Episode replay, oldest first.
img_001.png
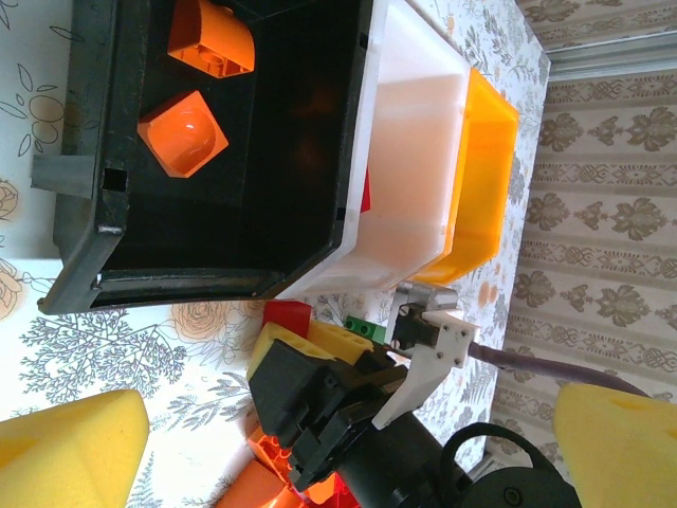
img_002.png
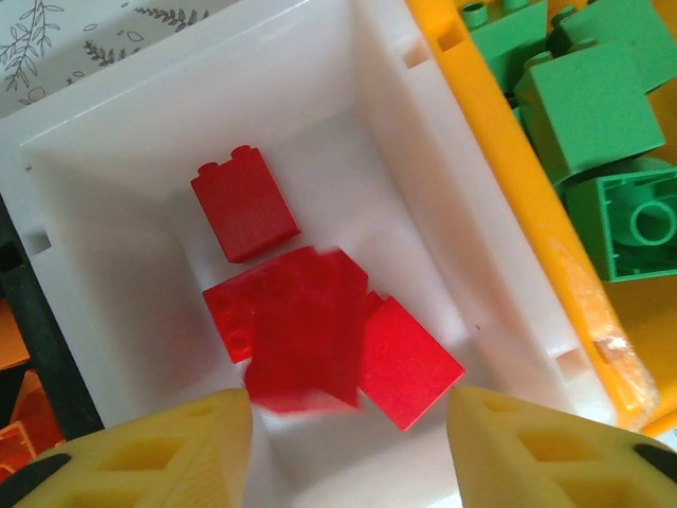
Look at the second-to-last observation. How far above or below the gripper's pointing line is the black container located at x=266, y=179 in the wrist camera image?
Up 0.2 inches.
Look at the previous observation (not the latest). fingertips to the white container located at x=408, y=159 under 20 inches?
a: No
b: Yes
b: Yes
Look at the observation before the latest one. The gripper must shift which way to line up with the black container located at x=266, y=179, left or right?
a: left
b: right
a: left
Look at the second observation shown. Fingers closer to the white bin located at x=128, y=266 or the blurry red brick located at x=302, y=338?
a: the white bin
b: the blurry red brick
b: the blurry red brick
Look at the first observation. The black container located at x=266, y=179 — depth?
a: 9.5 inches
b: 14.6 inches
a: 9.5 inches
